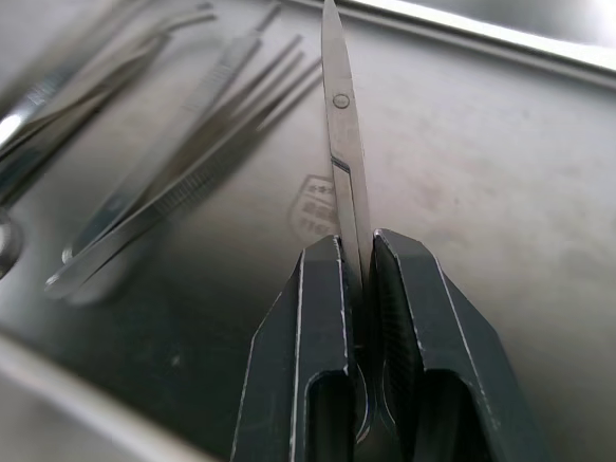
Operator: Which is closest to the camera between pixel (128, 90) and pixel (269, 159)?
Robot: Pixel (269, 159)
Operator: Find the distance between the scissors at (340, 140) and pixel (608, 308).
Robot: Around 8.0 centimetres
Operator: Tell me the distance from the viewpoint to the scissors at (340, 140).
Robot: Around 10.8 centimetres
